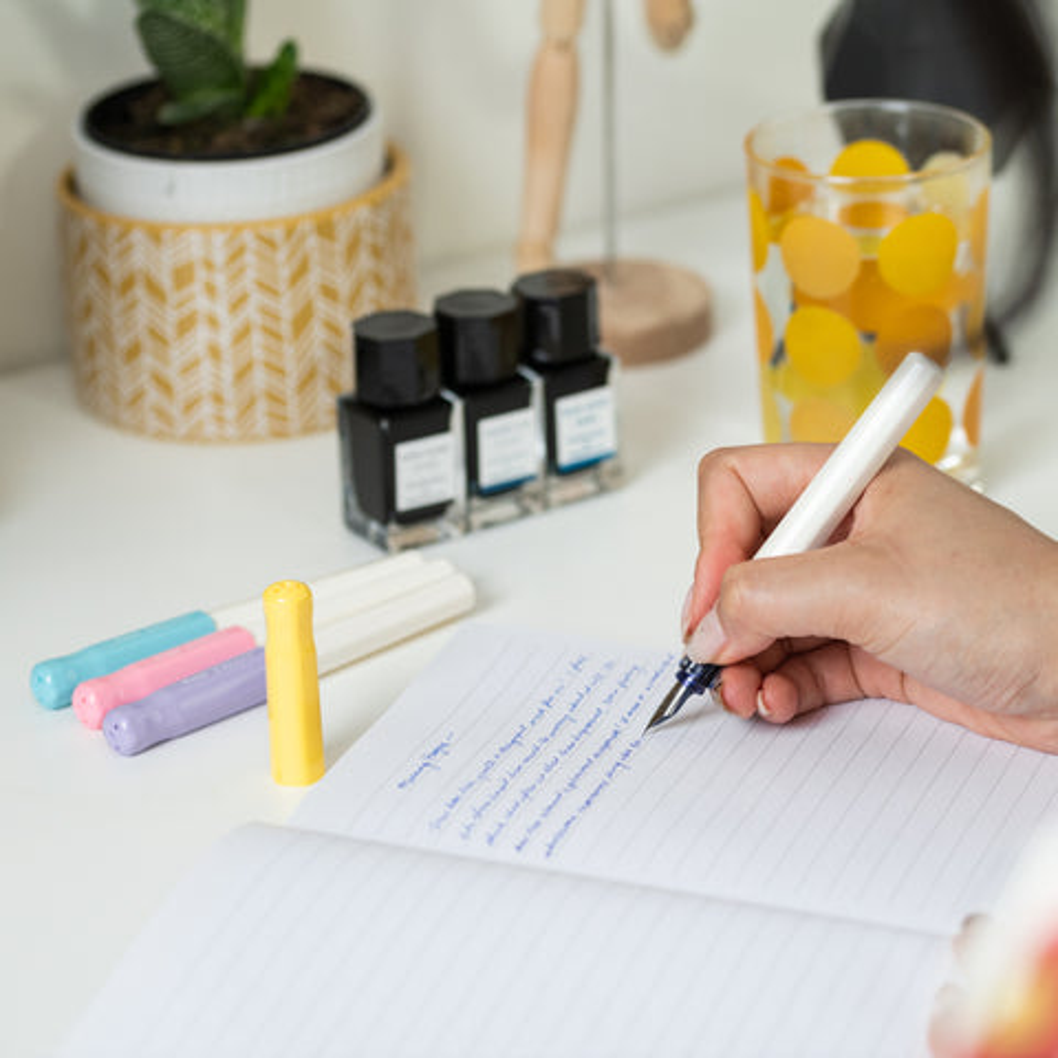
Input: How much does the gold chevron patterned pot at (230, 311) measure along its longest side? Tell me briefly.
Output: I'd guess 11.6 cm.
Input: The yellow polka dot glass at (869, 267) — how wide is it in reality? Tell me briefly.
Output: It measures about 7.1 cm.
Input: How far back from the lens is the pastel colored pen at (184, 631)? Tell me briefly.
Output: Its depth is about 77.9 cm.
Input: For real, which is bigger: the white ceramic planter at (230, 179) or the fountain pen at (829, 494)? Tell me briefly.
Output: Looks like the fountain pen.
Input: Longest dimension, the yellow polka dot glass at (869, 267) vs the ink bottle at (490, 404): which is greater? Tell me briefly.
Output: The yellow polka dot glass, by longest dimension.
